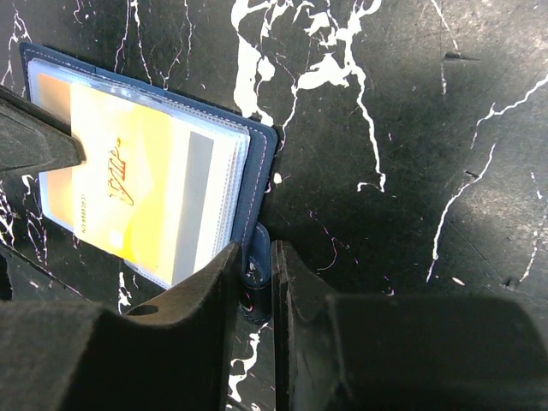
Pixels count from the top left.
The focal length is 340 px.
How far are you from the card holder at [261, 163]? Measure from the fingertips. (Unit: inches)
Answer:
The card holder at [261, 163] is 1.5 in away.
